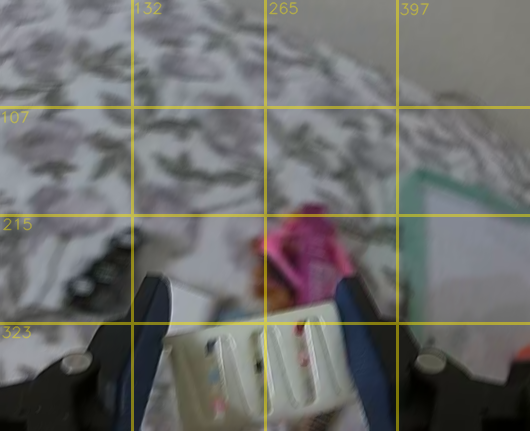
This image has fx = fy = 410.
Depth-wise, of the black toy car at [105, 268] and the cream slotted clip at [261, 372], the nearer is the cream slotted clip.
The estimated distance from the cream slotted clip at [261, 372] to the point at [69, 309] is 195 mm.
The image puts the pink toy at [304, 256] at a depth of 262 mm.
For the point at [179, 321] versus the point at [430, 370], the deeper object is the point at [179, 321].
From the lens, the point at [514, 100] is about 503 mm away.
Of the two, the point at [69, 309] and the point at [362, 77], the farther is the point at [362, 77].
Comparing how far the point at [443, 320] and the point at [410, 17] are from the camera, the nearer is the point at [443, 320].
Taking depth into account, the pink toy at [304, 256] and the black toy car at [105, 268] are 127 mm apart.
